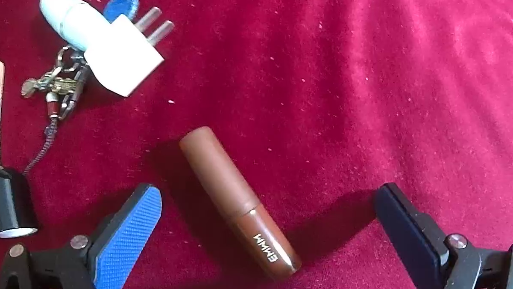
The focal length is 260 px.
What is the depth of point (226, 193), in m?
0.099
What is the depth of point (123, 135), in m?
0.119
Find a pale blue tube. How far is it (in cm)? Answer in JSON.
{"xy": [69, 20], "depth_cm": 11.1}
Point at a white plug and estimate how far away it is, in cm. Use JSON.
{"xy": [125, 61], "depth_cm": 10.5}
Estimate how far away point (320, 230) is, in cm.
10.9
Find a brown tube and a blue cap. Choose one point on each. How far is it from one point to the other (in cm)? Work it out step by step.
Brown tube: pixel (238, 204), depth ≈ 9.8 cm
Blue cap: pixel (121, 5), depth ≈ 13.2 cm
Offset in the image plane ≈ 12.7 cm
Depth offset = 13.2 - 9.8 = 3.4 cm
Distance = sqrt(offset in the image plane^2 + depth offset^2) = sqrt(12.7^2 + 3.4^2) = 13.1 cm
